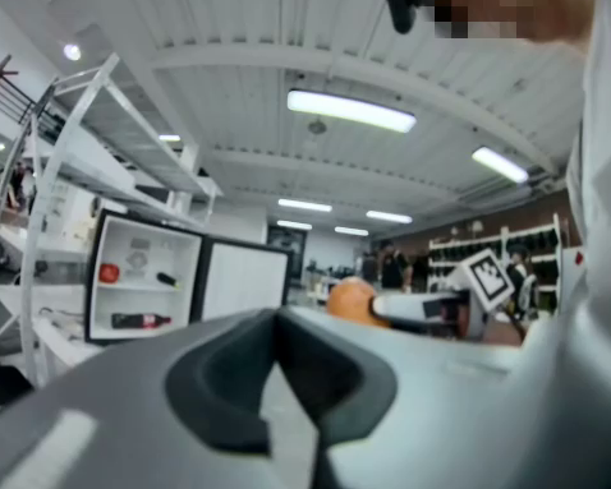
### Estimate the distance from the camera to the fridge located at (145, 276). Answer in a sentence.
The camera is 0.69 metres from the fridge located at (145, 276).

### i need the depth for point (339, 188)
Tell me briefly.
4.12 metres, roughly.

### How much greater is the camera distance to point (223, 173) than to point (371, 96)? Tell me briefly.
Something like 2.04 metres.

